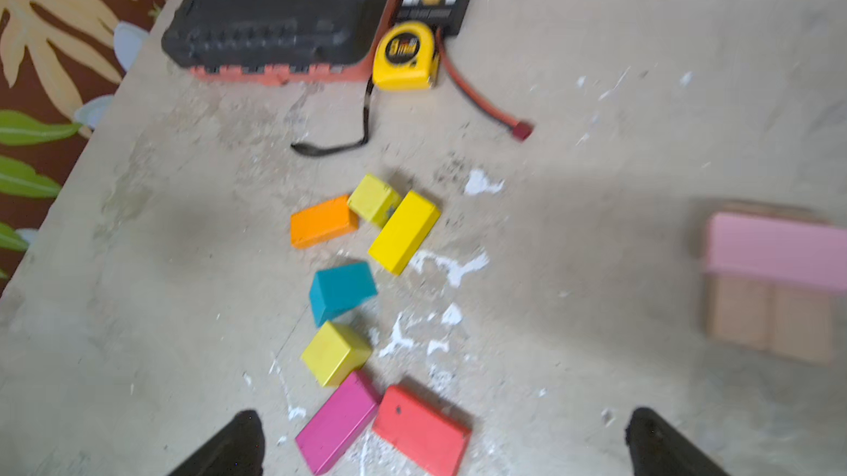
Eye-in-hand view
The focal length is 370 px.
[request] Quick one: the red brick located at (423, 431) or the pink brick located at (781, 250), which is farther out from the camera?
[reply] the red brick
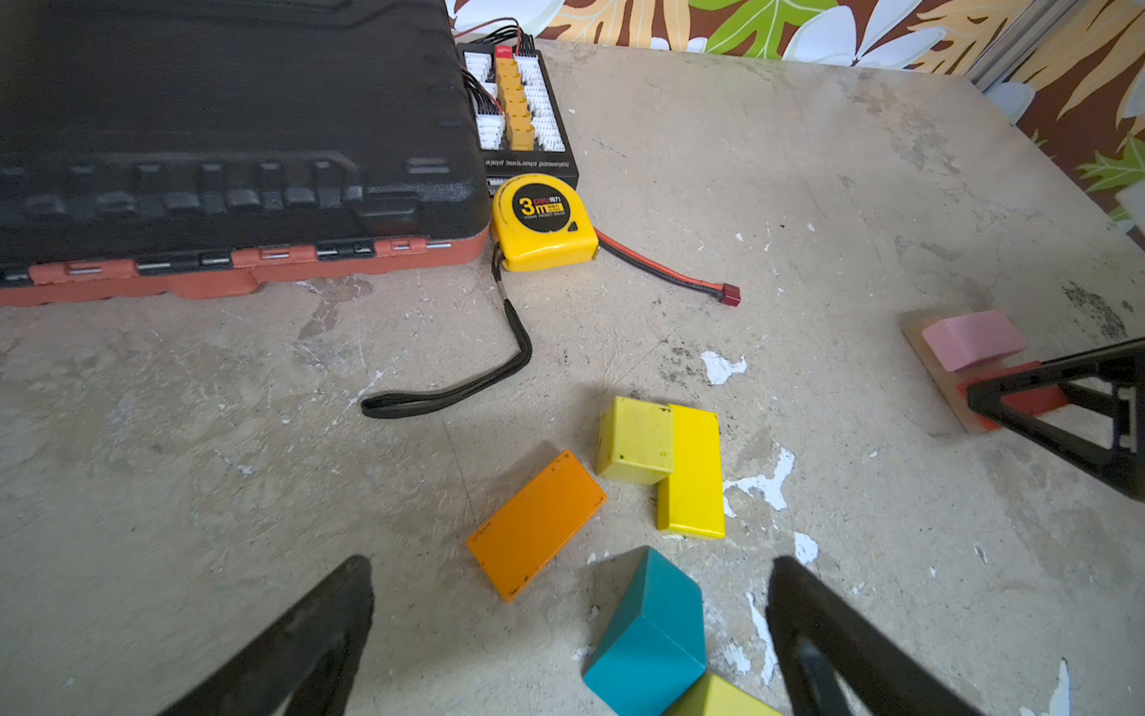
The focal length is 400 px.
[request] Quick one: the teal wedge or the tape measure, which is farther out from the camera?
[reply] the tape measure
